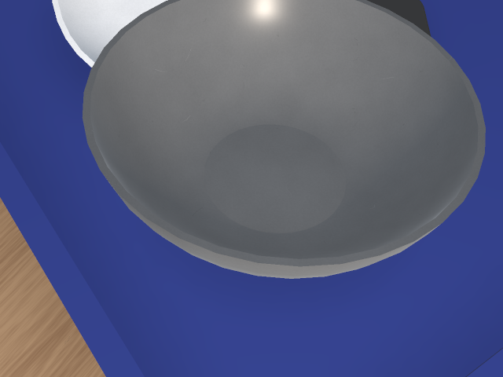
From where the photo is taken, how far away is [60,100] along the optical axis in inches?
14.51

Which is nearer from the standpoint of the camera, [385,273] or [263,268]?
[263,268]

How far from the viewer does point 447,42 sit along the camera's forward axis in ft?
1.29

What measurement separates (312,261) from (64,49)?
0.730ft

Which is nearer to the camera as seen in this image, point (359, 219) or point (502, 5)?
point (359, 219)

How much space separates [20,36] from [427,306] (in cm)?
26.4

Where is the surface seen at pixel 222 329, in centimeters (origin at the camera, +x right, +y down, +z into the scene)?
(-1.3, 6.4, 31.1)

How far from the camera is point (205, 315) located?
1.031ft

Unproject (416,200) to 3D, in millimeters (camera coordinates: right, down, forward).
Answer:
(70, 5, 292)

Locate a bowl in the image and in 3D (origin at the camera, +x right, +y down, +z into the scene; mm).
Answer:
(284, 131), at (16, -28, 339)

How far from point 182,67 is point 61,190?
0.09 m

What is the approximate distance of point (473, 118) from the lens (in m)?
0.28

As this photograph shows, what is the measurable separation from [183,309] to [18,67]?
168 mm

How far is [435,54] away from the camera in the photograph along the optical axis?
31.1 centimetres

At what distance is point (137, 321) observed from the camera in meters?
0.31

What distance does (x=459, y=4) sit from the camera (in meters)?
0.41

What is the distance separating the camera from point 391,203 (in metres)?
0.30
